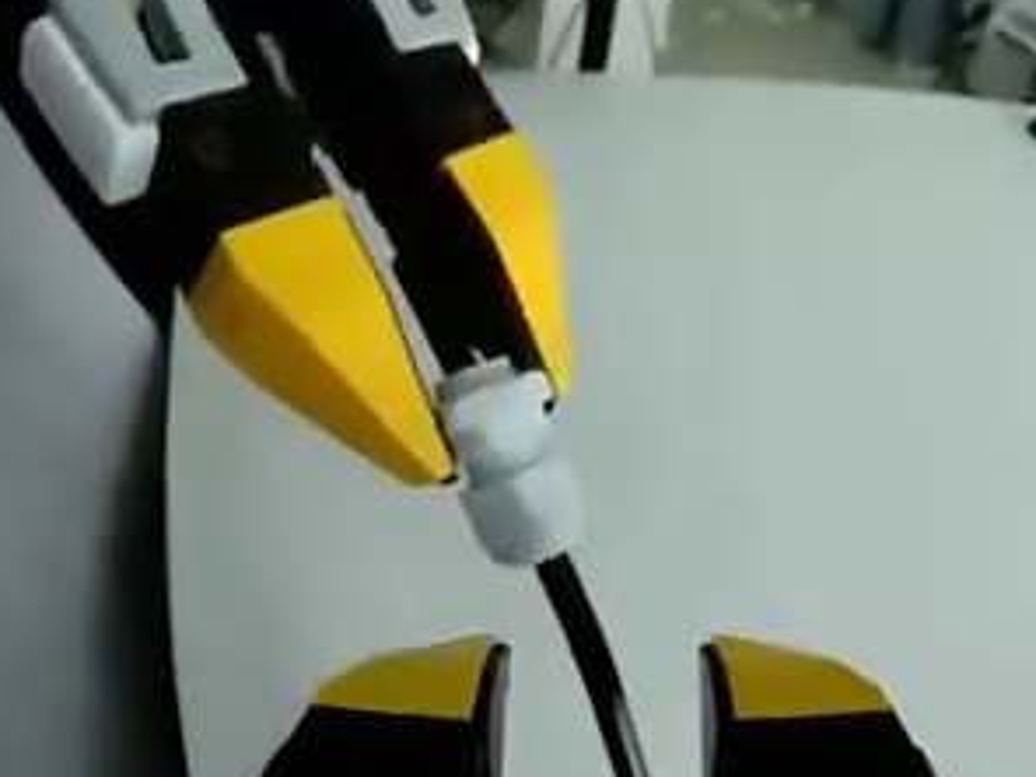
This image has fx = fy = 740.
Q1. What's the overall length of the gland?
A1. 34 mm

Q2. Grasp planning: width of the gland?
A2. 17 mm

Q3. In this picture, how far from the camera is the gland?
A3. 114 mm

